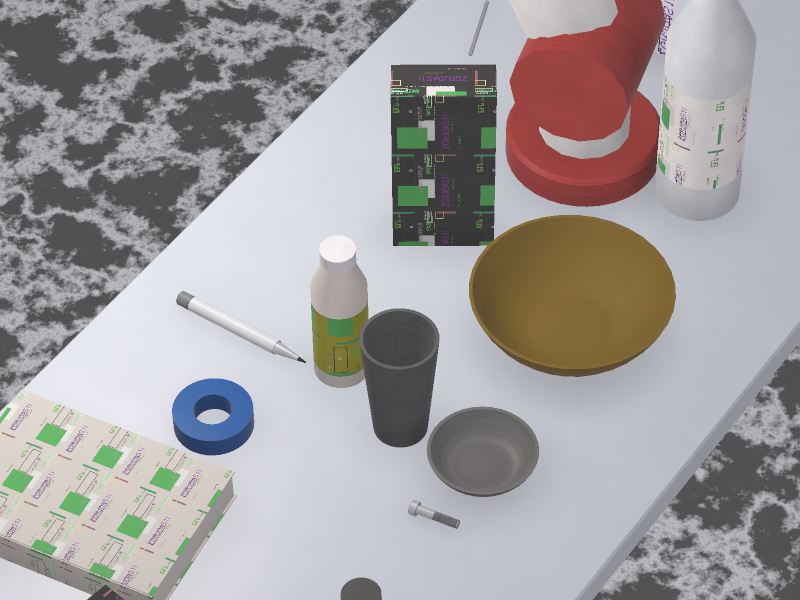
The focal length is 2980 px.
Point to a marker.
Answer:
[235,325]

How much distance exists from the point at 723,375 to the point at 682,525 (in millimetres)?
680

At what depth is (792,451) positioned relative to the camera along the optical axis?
10.664ft

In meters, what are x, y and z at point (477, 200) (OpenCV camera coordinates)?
(0.067, -0.086, 2.586)

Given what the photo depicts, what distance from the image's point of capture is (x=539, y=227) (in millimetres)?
2580

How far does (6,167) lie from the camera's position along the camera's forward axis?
3.546 m

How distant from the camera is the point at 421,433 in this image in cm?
247.7

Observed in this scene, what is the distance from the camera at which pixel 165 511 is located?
239.8 centimetres

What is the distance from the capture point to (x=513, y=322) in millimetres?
2562

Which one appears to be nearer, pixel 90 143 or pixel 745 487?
pixel 745 487

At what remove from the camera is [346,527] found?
242.6 cm

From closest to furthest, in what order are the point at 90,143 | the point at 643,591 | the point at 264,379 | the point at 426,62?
the point at 264,379
the point at 426,62
the point at 643,591
the point at 90,143

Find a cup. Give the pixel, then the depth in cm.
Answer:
(399, 373), 239.5 cm

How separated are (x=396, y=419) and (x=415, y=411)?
1.7 centimetres

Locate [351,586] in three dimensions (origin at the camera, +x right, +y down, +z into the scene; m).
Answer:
(-0.035, 0.209, 2.181)

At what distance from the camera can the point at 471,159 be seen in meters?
2.548

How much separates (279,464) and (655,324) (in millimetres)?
341

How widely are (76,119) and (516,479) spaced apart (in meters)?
1.303

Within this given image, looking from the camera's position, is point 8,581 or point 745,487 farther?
point 745,487
